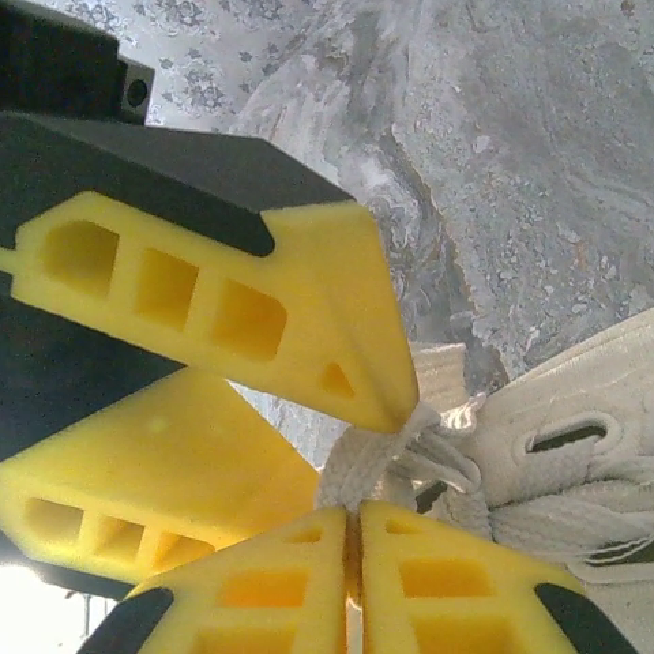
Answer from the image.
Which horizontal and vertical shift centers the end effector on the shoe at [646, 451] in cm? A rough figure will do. right by 6 / up by 0
